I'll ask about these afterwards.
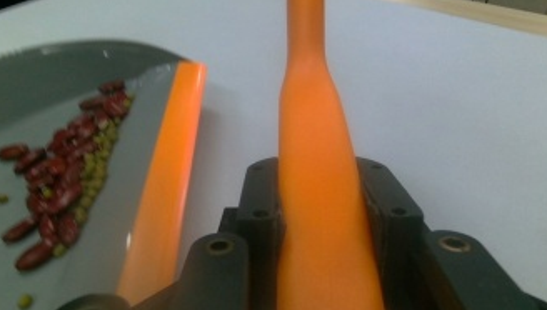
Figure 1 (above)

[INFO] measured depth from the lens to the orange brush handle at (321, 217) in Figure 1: 8.6 centimetres
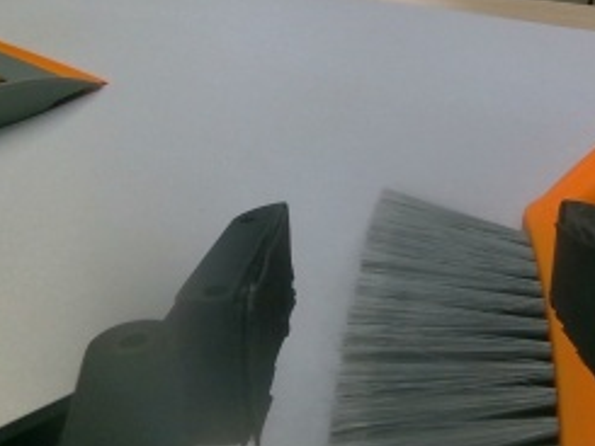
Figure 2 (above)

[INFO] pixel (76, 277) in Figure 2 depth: 22.3 centimetres
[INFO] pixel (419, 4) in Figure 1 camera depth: 39.6 centimetres
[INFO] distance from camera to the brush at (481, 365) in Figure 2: 15.0 centimetres
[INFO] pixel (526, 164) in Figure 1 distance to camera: 19.0 centimetres
